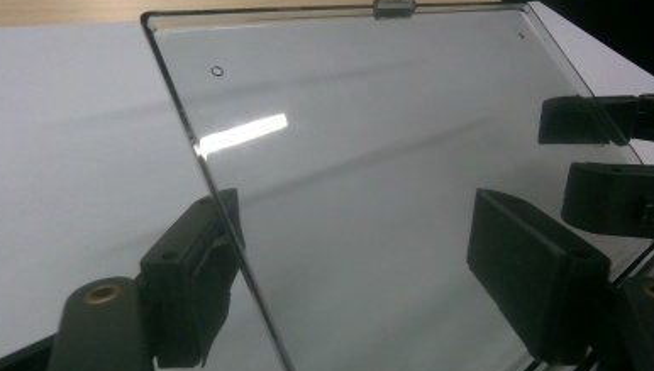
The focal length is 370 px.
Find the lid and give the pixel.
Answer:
[368, 116]

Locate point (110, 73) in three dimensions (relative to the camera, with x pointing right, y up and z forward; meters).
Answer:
(-0.111, 0.057, 0.187)

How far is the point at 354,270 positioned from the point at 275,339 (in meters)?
0.039

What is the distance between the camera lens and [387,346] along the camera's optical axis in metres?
0.121

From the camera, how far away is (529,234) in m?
0.079

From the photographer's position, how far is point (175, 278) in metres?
0.066

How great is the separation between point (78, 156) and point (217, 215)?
10.3 centimetres

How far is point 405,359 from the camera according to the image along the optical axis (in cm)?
12.1

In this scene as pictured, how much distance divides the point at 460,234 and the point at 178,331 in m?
0.143

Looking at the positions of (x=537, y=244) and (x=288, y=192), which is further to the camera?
(x=288, y=192)

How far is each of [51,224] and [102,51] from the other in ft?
0.356

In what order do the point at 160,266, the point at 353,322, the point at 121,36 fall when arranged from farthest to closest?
the point at 121,36
the point at 353,322
the point at 160,266

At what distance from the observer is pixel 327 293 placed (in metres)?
0.134

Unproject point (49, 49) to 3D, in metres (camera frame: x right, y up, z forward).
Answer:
(-0.142, 0.070, 0.186)

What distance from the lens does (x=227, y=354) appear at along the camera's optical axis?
4.71 inches

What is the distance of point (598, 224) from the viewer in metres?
0.122

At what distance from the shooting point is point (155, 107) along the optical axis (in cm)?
18.0

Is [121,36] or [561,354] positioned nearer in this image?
[561,354]
